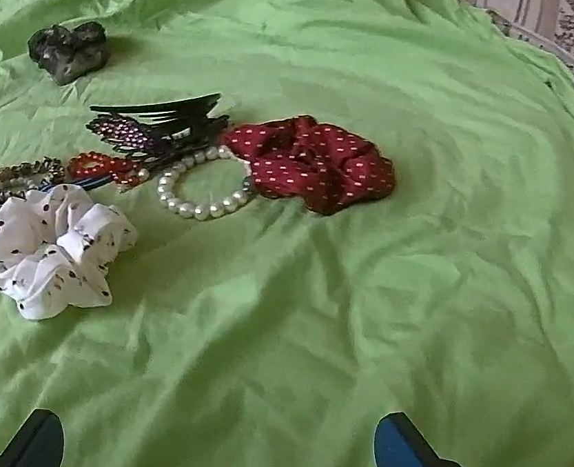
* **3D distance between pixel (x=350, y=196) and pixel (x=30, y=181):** 22.7 cm
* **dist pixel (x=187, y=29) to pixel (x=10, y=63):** 23.5 cm
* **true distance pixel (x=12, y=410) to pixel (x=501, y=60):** 53.0 cm
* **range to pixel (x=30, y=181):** 27.1 cm
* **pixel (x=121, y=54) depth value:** 44.6 cm
